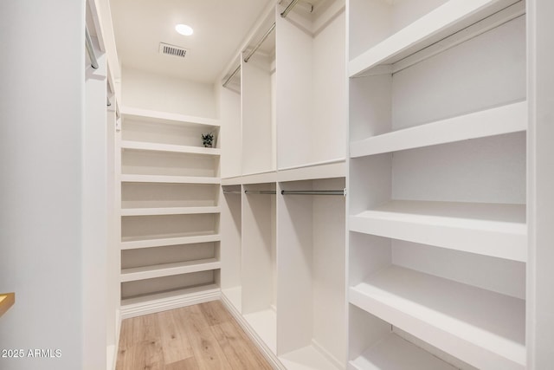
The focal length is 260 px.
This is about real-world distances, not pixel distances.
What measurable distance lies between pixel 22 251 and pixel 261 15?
79.5 inches

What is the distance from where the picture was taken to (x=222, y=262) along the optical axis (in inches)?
113

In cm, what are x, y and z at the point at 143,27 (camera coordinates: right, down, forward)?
(-108, -127, 208)

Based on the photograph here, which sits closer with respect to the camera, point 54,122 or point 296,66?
point 54,122

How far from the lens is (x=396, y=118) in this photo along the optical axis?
1.21m

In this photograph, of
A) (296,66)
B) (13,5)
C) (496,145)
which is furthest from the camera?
(296,66)

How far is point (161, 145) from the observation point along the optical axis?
2.60 m

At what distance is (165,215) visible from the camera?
9.43 feet

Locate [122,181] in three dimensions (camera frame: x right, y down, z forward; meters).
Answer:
(-1.49, -0.03, 2.48)

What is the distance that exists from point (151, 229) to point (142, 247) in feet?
1.07

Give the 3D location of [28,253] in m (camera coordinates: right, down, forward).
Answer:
(-0.69, 0.19, 0.71)

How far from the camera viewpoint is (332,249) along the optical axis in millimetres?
1705

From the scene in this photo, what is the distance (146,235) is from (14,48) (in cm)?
237

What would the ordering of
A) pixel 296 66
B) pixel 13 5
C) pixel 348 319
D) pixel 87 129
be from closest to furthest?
pixel 13 5 < pixel 348 319 < pixel 87 129 < pixel 296 66

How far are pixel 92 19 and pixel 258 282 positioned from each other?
217 centimetres

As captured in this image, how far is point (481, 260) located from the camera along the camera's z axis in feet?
2.97

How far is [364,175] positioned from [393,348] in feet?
2.53

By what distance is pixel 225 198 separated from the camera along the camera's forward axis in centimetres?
290

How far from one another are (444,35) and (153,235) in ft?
9.56

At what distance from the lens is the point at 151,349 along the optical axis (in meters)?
1.97

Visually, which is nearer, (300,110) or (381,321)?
(381,321)

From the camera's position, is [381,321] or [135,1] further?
[135,1]

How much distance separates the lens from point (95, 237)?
1.40m
